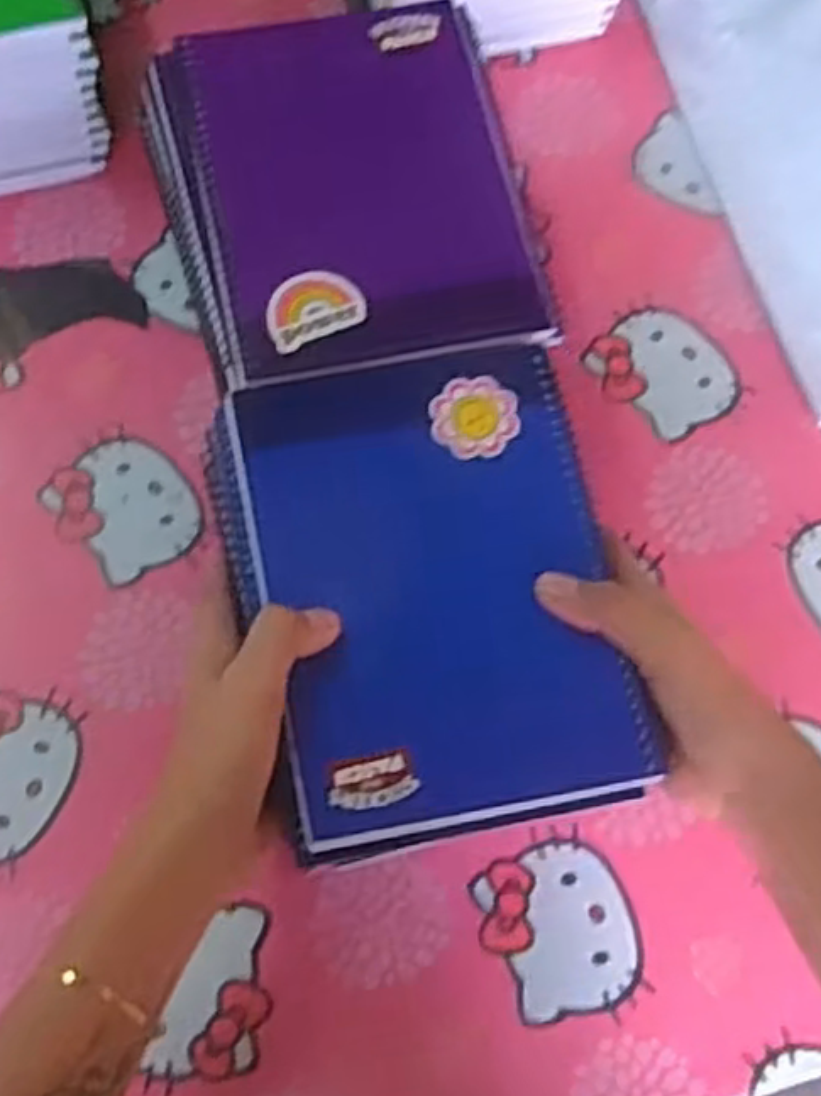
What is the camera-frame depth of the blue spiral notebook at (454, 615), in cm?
46.8
